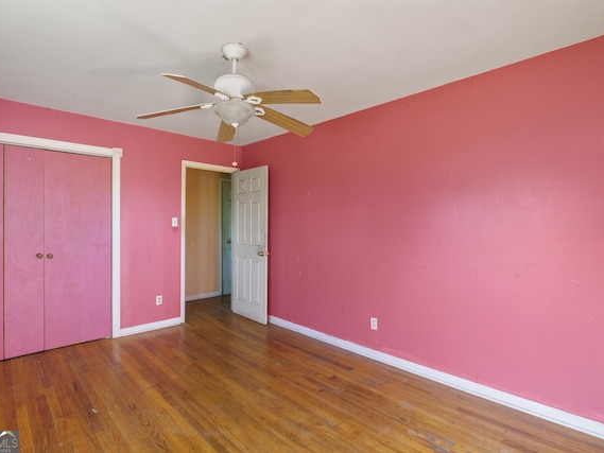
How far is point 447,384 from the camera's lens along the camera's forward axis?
2668 millimetres

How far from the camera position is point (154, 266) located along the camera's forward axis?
153 inches

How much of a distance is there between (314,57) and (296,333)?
9.83ft

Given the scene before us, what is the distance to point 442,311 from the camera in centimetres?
272

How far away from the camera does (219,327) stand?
400cm

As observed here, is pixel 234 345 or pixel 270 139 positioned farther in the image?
pixel 270 139

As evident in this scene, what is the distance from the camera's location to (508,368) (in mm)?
2394

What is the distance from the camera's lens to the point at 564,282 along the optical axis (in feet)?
7.18

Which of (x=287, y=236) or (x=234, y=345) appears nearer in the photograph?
(x=234, y=345)

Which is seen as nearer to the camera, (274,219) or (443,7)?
(443,7)

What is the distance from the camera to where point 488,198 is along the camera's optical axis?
2.49 m

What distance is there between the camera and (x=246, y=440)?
76.2 inches

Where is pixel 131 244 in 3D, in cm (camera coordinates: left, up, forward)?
(205, -22, 370)

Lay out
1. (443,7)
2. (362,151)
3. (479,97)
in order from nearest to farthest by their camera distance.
1. (443,7)
2. (479,97)
3. (362,151)

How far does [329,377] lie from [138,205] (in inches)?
114

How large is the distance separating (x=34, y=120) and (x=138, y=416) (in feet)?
9.74

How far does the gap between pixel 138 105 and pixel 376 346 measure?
11.1ft

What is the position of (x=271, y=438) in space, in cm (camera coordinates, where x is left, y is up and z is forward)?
(20, -133, 196)

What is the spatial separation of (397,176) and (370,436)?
82.7 inches

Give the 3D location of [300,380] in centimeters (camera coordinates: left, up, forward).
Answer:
(1, -132, 270)

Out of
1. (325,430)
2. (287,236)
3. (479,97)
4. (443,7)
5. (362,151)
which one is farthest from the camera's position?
(287,236)

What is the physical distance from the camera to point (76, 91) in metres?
2.74

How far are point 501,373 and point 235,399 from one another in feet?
6.63
